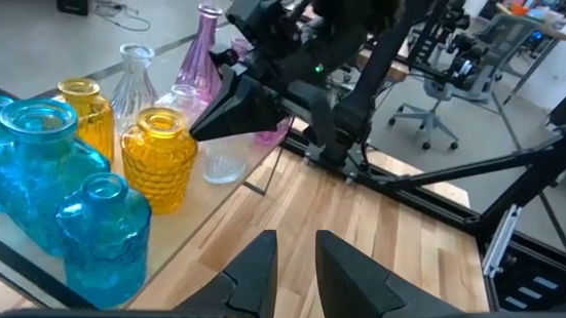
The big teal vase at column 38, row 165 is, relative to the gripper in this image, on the left.
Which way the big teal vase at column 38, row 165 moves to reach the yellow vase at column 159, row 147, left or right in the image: right.
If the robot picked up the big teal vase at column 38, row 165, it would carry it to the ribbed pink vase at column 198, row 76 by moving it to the right in the frame.
